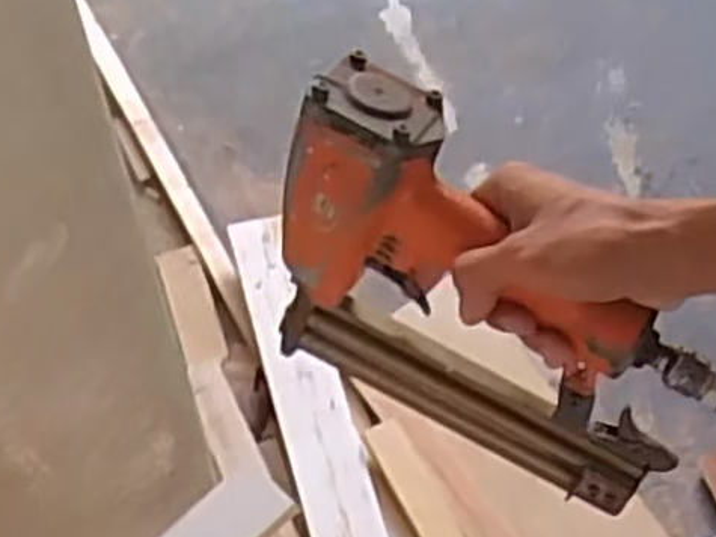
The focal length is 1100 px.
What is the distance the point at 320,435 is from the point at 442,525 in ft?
0.641

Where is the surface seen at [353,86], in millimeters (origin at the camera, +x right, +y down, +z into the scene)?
(-1, -84, 519)

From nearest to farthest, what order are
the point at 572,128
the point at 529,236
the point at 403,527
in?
the point at 529,236, the point at 403,527, the point at 572,128

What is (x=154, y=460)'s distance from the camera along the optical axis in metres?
0.693

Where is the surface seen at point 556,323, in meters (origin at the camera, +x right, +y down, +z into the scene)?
(0.097, 0.027, 0.527)

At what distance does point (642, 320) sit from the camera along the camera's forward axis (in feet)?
1.688

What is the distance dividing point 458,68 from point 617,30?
276 millimetres

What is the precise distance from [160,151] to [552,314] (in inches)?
52.66

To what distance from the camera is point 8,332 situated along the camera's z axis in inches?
29.64

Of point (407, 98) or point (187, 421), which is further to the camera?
point (187, 421)

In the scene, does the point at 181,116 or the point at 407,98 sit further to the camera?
the point at 181,116

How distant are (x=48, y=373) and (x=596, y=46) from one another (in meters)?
1.289

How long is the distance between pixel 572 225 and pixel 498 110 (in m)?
1.302

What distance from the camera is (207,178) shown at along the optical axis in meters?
1.814

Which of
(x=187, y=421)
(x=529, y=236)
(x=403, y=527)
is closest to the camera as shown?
(x=529, y=236)

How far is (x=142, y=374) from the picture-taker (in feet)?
2.396

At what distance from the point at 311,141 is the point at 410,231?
0.222 ft

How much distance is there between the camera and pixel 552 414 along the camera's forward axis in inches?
22.39

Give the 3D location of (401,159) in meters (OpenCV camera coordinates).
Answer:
(0.021, -0.050, 0.507)

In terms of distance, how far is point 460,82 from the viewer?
1792mm

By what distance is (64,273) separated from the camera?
2.522ft

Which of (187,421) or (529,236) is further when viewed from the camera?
(187,421)

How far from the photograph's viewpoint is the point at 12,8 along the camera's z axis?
32.70 inches
